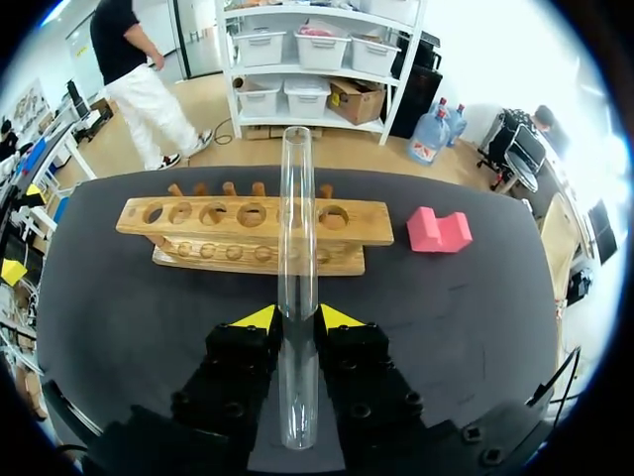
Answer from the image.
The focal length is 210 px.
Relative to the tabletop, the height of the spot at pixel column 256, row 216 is 76 mm.
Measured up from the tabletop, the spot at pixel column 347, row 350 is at 131 mm.
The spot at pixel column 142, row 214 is 82 mm above the tabletop.
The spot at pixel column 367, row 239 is 85 mm above the tabletop.
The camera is 210 mm above the tabletop.
